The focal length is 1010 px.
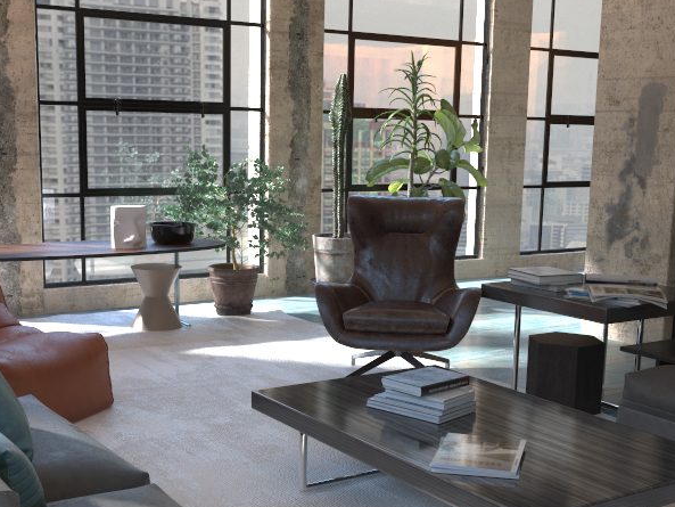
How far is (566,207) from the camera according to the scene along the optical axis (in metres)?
9.81

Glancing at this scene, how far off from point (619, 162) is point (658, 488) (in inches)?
152

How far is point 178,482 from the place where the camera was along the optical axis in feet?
12.0

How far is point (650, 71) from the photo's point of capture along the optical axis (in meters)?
6.17

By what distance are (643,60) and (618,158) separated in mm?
610

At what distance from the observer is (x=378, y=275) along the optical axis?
18.1 ft

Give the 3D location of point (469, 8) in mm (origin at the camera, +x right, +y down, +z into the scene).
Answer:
(1141, -2106, 8854)

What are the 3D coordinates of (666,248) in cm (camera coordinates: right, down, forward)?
(199, -3, 612)

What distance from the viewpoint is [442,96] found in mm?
8796

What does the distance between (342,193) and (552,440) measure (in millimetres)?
4628

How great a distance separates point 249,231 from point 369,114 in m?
1.44

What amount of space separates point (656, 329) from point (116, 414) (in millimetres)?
3407

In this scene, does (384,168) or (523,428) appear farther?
(384,168)

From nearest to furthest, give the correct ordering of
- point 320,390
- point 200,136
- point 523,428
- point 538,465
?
1. point 538,465
2. point 523,428
3. point 320,390
4. point 200,136

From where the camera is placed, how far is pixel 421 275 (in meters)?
5.50

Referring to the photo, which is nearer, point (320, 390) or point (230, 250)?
point (320, 390)

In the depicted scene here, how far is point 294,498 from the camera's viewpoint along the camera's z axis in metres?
3.52

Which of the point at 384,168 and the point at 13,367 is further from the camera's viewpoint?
the point at 384,168

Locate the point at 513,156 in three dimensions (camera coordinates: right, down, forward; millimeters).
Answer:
(1608, -877, 9259)

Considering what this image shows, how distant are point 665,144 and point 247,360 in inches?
111

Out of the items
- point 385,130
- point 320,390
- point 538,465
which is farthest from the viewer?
point 385,130

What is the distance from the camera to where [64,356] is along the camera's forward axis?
4379mm

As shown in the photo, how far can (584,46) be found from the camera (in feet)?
31.8
